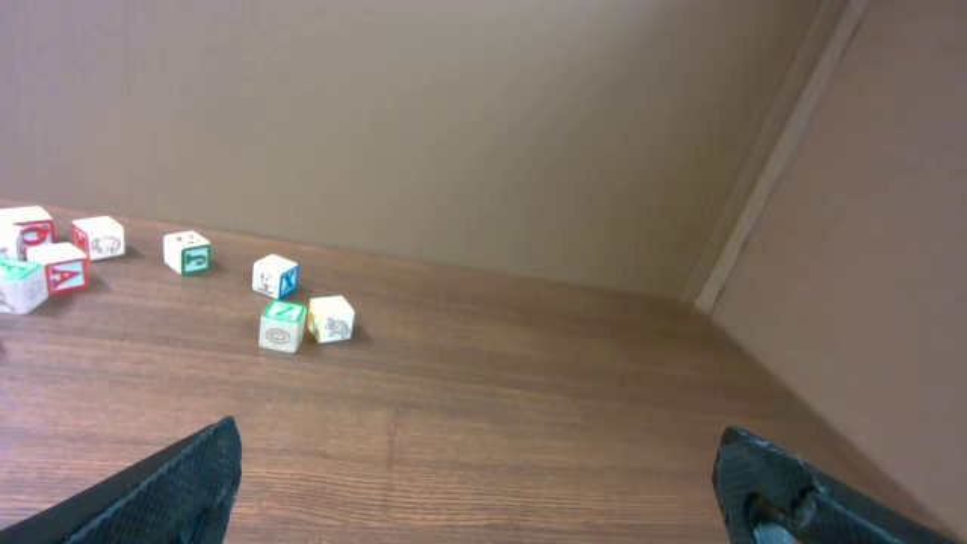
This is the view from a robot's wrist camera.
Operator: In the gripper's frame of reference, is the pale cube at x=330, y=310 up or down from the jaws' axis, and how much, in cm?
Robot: The gripper's vertical error to the pale cube at x=330, y=310, expressed in its own frame, is 14.1 cm down.
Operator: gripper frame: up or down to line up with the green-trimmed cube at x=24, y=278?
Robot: To aim directly at the green-trimmed cube at x=24, y=278, the end effector must shift, in its own frame, down.
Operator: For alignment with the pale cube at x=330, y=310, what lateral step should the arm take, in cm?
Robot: Roughly 13.3 cm left for the pale cube at x=330, y=310.
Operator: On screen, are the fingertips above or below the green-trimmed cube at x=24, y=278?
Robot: In the 2D image, the fingertips are below the green-trimmed cube at x=24, y=278.
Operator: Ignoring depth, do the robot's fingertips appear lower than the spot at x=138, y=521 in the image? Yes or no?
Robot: No.
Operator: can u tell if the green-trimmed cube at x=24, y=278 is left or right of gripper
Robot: Looks like left.
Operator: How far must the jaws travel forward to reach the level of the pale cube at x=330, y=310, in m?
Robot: The pale cube at x=330, y=310 is 0.307 m ahead.
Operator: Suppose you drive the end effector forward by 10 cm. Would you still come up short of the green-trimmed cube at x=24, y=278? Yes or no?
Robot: Yes.
